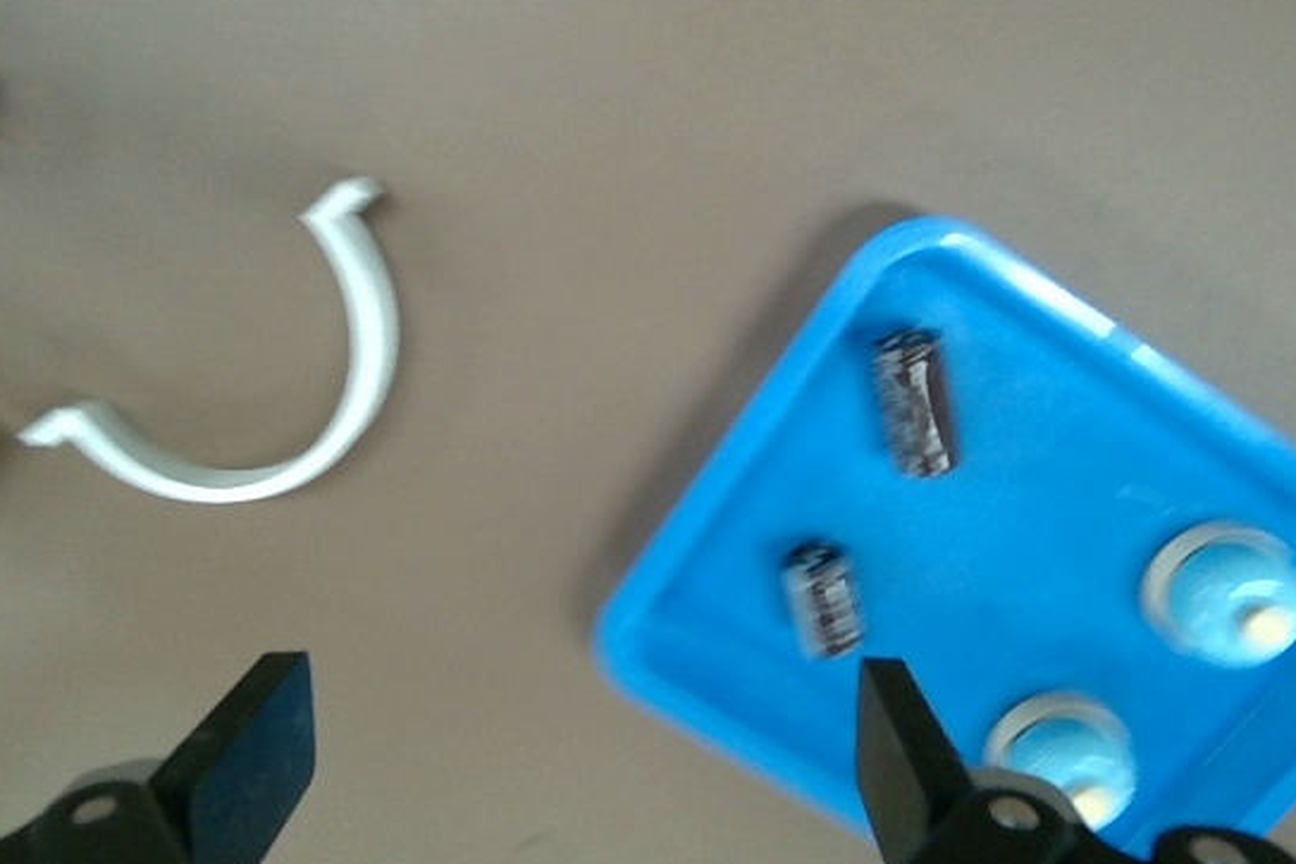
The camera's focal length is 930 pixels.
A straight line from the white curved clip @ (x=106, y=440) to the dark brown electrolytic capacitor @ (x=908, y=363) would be 0.363 meters long.
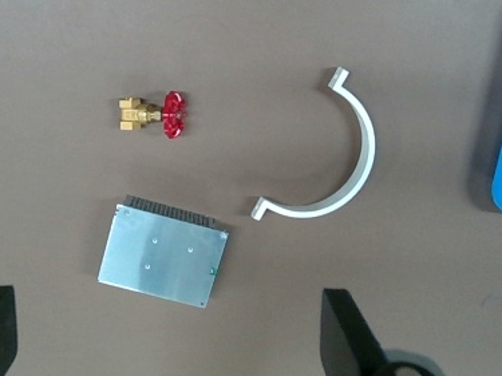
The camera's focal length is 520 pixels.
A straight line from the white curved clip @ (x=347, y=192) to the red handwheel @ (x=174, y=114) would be 0.219 meters long.
